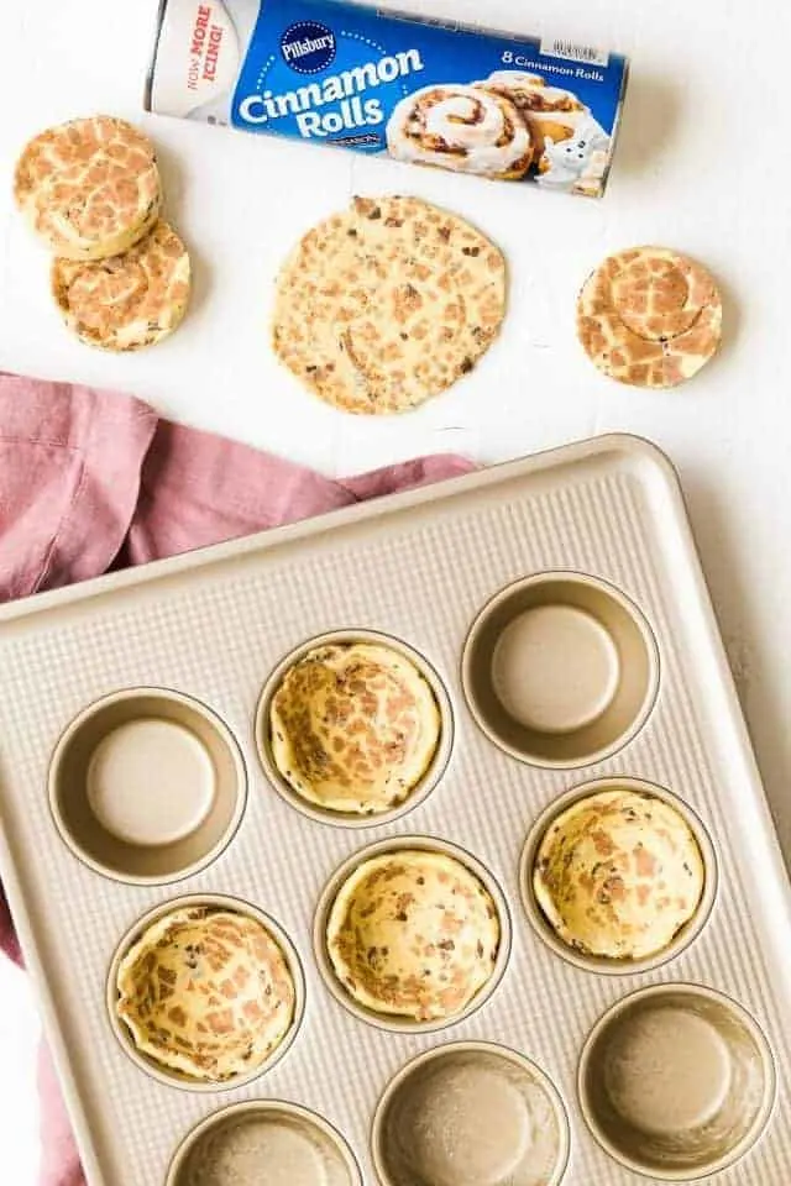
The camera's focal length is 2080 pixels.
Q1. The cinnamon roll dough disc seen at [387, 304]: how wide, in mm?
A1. 89 millimetres

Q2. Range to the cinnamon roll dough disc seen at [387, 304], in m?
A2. 0.76 metres

